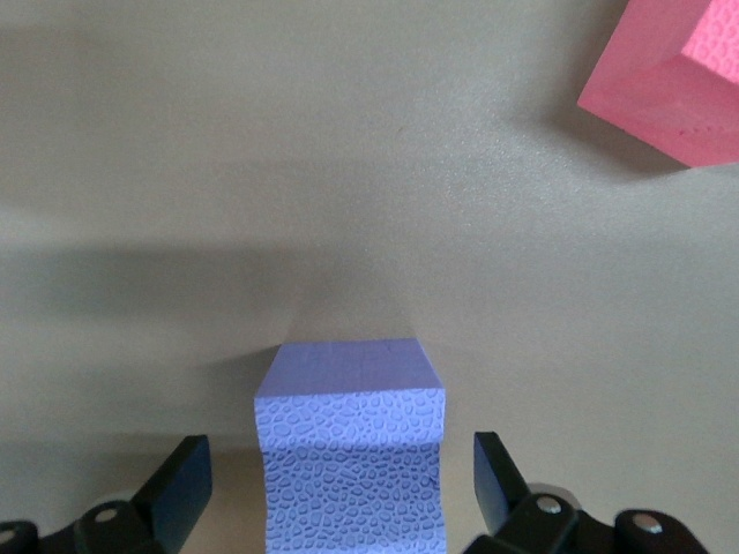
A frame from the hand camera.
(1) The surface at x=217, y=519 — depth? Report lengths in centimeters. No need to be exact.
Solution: about 21 cm
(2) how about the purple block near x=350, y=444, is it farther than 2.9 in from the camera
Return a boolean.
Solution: true
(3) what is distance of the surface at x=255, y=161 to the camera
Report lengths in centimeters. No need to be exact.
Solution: about 18 cm
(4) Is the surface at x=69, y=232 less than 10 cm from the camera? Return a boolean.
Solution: false
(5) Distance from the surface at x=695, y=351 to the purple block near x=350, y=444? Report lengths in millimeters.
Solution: about 171 mm
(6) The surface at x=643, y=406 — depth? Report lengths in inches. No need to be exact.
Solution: about 8 in
